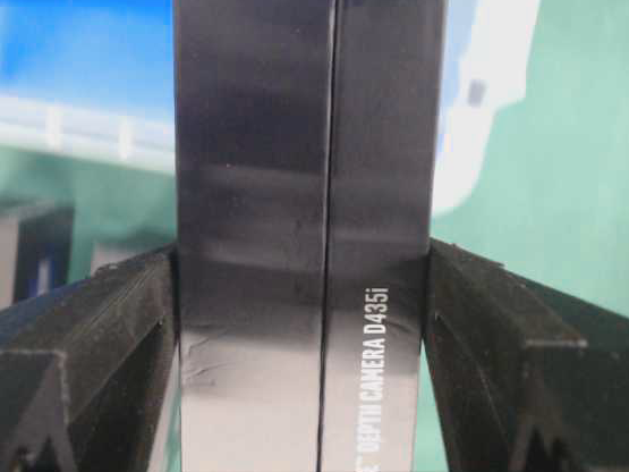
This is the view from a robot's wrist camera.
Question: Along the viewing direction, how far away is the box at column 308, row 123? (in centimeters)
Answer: 12.9 cm.

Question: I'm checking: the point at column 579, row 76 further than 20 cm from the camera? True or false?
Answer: True.

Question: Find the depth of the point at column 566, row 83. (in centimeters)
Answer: 45.4 cm.

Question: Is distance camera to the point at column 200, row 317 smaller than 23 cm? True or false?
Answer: True.

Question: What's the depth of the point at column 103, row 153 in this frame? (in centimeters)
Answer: 46.2 cm.

